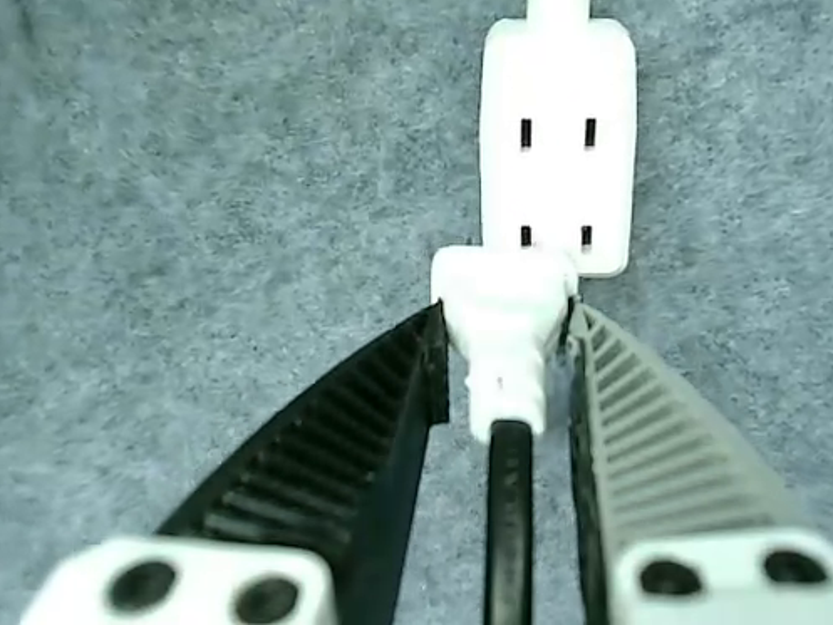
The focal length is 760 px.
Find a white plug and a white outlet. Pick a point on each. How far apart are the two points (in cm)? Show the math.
White plug: pixel (498, 315), depth ≈ 12.8 cm
White outlet: pixel (558, 139), depth ≈ 14.3 cm
Gap in the image plane ≈ 3.3 cm
Depth gap = 14.3 − 12.8 = 1.5 cm
Straight-line distance = √(gap in the image plane² + depth gap²) = √(3.3² + 1.5²) = 3.6 cm
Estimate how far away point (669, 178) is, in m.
0.168
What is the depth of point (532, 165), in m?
0.145
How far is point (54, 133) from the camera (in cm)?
17.3
